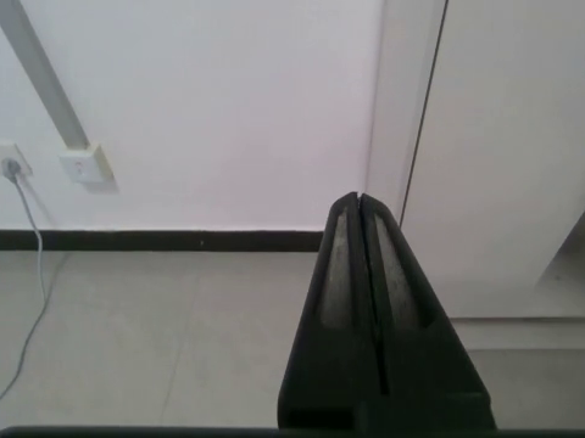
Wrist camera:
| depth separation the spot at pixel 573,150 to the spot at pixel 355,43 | 183mm |
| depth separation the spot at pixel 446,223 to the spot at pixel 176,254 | 412mm |
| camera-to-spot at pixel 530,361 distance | 718mm |
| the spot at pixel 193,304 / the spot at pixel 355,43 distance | 569mm |
